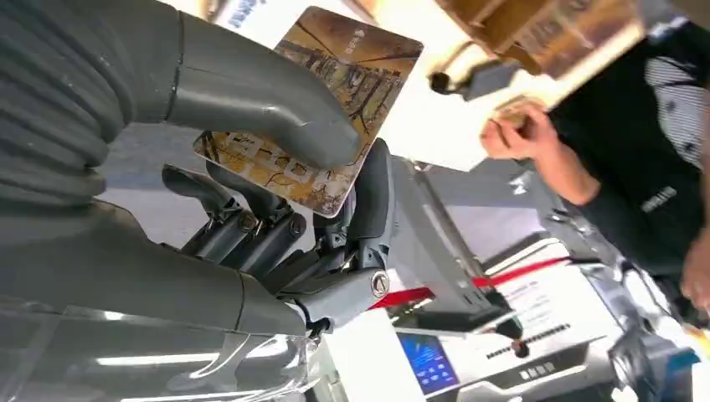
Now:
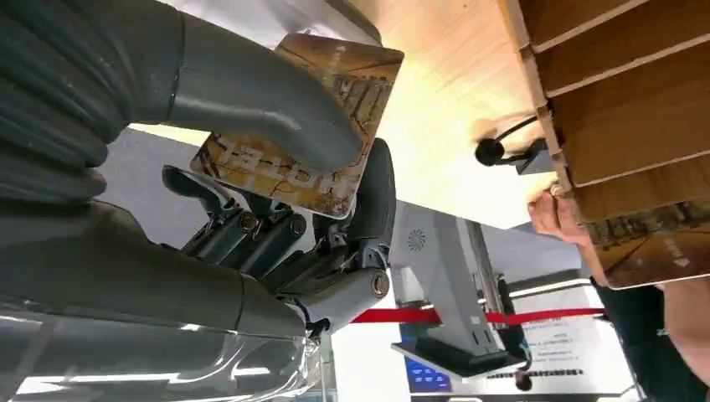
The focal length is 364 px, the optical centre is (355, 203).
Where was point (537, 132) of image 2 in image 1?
[472, 60]
